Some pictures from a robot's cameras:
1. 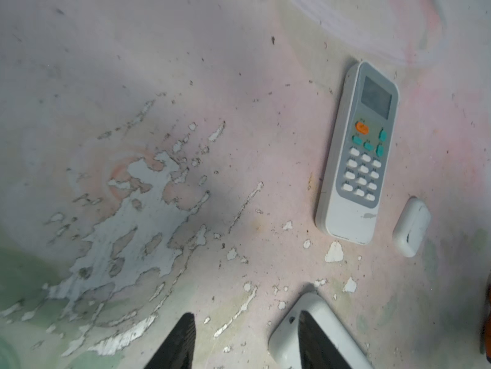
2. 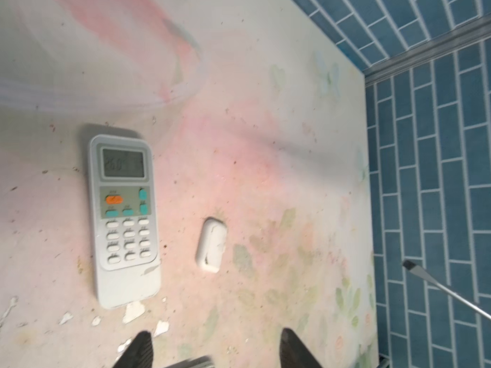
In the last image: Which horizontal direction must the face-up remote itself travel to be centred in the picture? Right.
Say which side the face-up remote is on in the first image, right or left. Right.
